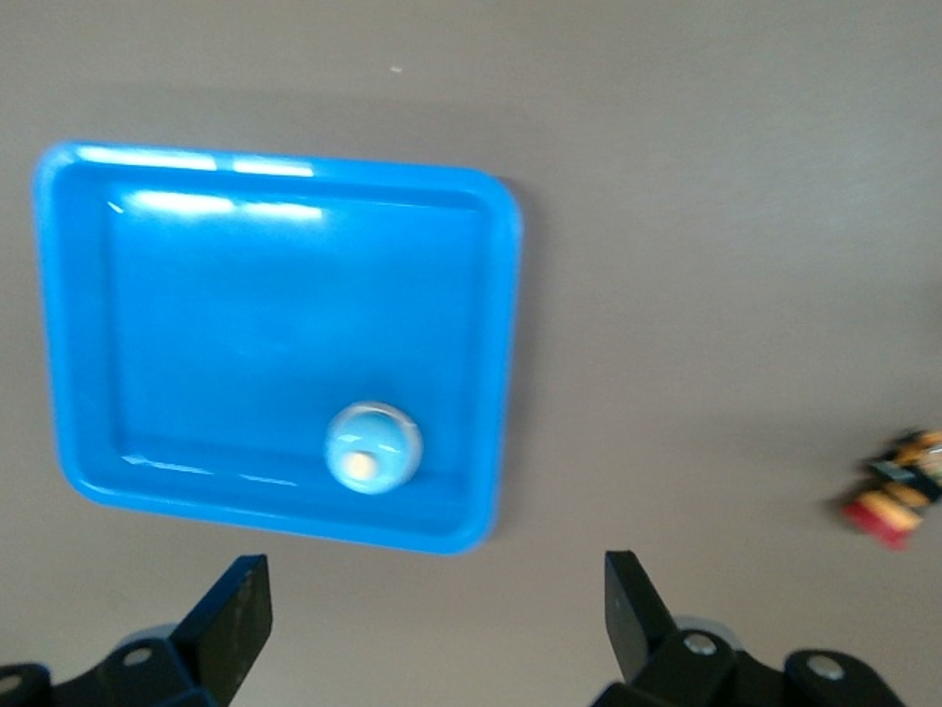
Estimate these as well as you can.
Is the blue tray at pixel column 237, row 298 on the gripper's right or left side? left
Determine the axial distance between the fingertips and the blue tray. (in inches) Digits only. 10.2
Vertical offset of the blue tray w.r.t. gripper axis, tool frame. (in inches) Digits only. Positive means down. -2.8
